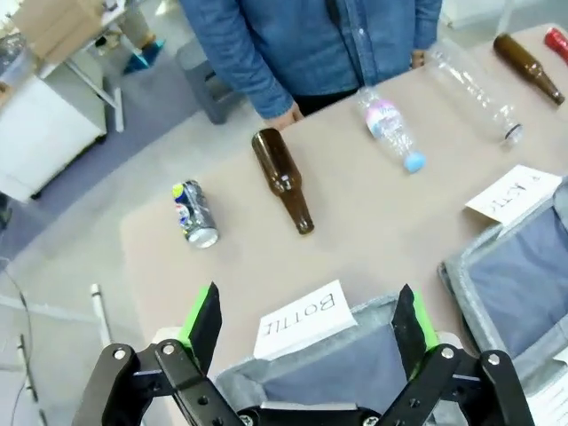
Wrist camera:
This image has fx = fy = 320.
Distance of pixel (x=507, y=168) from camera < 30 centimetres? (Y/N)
N
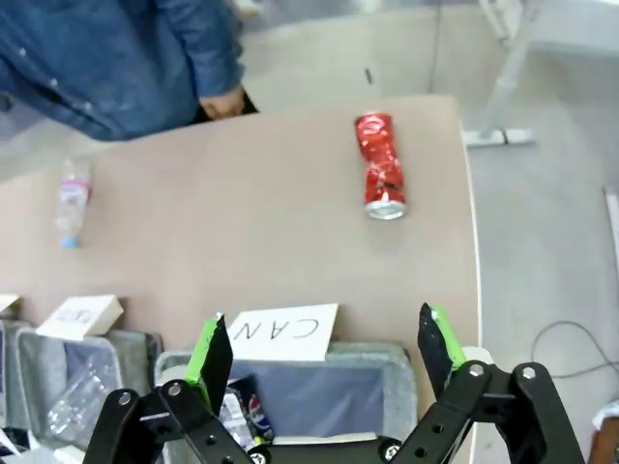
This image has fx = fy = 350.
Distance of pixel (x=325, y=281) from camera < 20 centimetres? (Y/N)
N
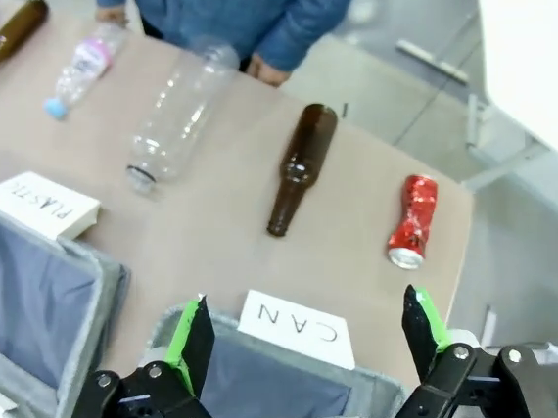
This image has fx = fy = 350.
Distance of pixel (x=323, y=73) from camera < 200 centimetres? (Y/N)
Y
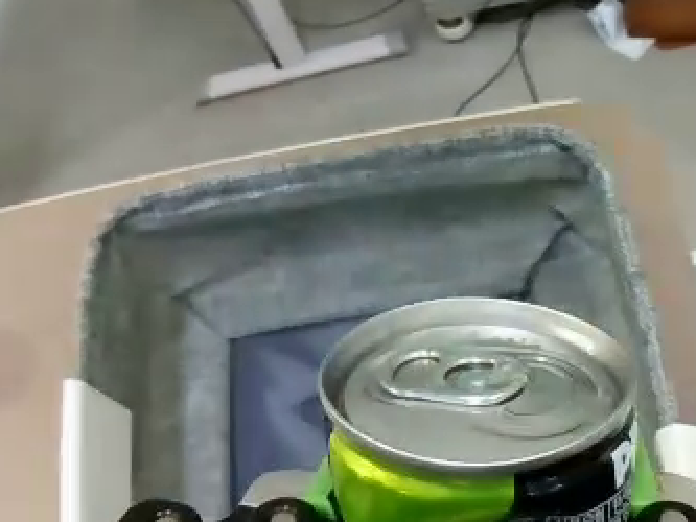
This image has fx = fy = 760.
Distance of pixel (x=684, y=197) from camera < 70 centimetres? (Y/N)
N
